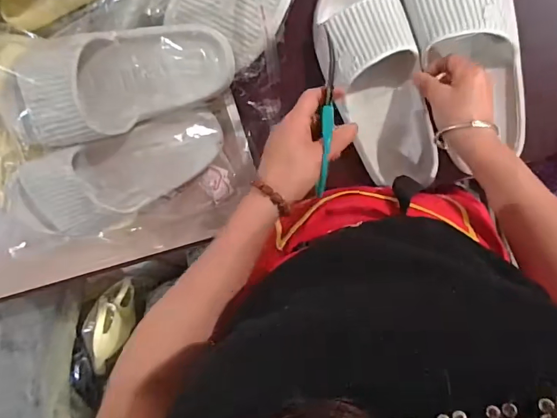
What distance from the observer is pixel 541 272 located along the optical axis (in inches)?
13.14

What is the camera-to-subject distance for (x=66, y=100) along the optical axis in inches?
16.31

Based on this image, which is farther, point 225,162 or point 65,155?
point 225,162

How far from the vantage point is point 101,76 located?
0.433 meters

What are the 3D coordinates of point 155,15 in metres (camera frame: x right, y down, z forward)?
(-0.133, -0.212, 0.455)

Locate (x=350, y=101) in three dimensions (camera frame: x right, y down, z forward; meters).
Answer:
(0.085, -0.127, 0.482)

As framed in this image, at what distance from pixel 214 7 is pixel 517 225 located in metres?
0.375

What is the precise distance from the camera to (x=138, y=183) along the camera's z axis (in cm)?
50.8

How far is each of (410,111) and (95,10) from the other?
0.376m

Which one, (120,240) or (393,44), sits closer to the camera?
(393,44)

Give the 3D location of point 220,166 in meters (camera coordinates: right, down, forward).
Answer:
(-0.073, -0.057, 0.541)

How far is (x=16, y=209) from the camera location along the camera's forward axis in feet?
1.660

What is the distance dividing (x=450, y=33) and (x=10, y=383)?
173.3cm

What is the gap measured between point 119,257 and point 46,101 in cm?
23.6

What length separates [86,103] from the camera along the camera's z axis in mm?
430

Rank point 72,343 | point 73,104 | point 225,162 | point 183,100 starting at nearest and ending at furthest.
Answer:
point 73,104 < point 183,100 < point 225,162 < point 72,343

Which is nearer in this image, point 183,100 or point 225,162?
point 183,100

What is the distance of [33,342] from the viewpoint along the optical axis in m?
1.519

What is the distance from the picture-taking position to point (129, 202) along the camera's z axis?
517mm

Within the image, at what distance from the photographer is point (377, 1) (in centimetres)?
44.4

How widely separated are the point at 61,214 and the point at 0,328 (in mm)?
1297

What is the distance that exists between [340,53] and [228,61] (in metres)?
0.123

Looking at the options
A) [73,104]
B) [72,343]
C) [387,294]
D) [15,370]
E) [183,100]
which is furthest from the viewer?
[15,370]
